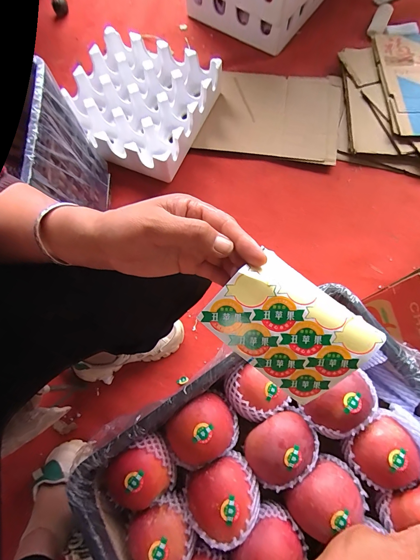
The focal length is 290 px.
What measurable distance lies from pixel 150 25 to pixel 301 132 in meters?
0.893

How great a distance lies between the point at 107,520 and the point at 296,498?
255 mm

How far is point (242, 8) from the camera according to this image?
3.657 feet

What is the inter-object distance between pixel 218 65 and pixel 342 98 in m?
0.451

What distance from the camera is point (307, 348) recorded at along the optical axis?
0.697 ft

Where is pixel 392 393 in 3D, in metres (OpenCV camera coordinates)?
(0.285, 0.177, 0.451)

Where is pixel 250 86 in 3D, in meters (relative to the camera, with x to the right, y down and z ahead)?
(0.152, -0.725, 1.078)

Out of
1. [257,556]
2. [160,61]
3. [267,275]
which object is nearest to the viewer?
[267,275]

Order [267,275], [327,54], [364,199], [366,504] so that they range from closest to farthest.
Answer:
[267,275]
[366,504]
[364,199]
[327,54]

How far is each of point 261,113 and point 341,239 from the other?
53.2 centimetres

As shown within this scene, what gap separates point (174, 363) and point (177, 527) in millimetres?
358

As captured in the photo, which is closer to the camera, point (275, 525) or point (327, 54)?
point (275, 525)

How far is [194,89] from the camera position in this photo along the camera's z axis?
1010 millimetres

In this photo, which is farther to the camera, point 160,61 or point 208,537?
point 160,61

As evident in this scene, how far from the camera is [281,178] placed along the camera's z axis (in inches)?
35.78

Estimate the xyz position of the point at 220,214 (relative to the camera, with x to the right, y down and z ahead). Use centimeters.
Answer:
(0.8, -5.2, 23.1)

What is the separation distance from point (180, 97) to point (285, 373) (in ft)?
3.461

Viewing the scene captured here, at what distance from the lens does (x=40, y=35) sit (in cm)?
127.9

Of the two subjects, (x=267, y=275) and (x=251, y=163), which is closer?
(x=267, y=275)

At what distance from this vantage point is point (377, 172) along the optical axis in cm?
92.2

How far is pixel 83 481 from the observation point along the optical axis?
15.02 inches

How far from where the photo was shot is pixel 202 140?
96.5cm

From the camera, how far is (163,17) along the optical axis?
1.257 m
